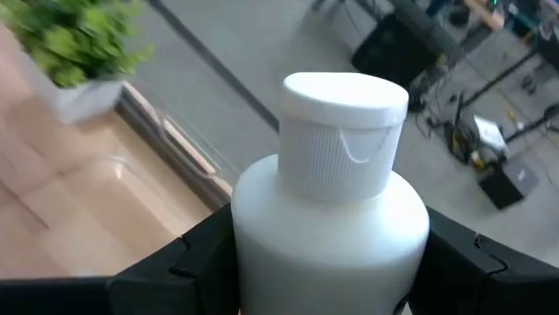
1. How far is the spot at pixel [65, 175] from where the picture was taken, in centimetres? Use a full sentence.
The camera sees the spot at pixel [65, 175] at a depth of 32.7 cm.
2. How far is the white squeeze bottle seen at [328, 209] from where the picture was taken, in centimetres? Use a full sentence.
The camera sees the white squeeze bottle seen at [328, 209] at a depth of 7.1 cm.
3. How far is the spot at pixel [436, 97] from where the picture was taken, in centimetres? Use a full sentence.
The camera sees the spot at pixel [436, 97] at a depth of 300.2 cm.
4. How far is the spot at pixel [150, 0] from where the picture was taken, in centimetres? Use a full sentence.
The camera sees the spot at pixel [150, 0] at a depth of 181.8 cm.
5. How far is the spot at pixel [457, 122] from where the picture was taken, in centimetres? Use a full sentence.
The camera sees the spot at pixel [457, 122] at a depth of 288.6 cm.
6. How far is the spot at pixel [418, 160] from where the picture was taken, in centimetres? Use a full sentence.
The camera sees the spot at pixel [418, 160] at a depth of 236.0 cm.
